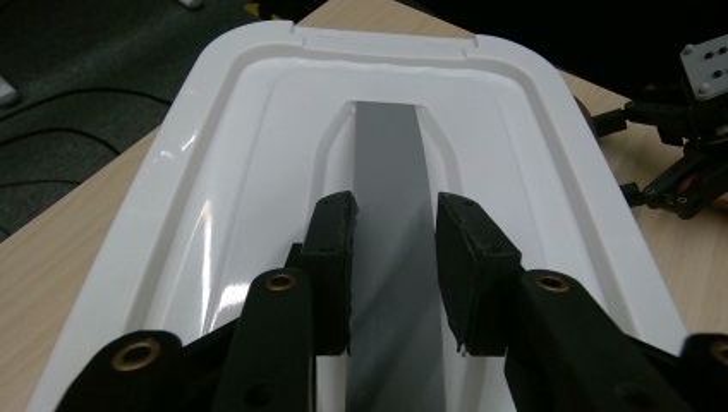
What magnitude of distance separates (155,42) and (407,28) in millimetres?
1314

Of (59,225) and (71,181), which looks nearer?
(59,225)

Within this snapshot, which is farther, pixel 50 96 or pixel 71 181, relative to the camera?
pixel 50 96

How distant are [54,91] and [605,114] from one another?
5.181 ft

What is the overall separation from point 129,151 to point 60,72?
51.73 inches

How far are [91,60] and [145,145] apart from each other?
1.319 m

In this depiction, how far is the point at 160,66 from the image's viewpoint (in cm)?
133.4

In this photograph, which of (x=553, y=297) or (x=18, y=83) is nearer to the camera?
(x=553, y=297)

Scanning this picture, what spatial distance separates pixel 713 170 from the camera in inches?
10.68

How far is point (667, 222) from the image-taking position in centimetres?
33.6

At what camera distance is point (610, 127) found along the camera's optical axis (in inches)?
13.92

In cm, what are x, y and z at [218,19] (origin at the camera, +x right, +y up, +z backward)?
(-58.1, 74.7, -148.4)

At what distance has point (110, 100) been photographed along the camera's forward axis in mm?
1234

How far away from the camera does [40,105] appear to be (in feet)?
3.957

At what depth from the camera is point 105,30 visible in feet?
4.672

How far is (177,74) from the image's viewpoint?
51.77 inches

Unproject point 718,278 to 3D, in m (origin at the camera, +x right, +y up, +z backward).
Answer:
(0.296, -0.061, -0.309)
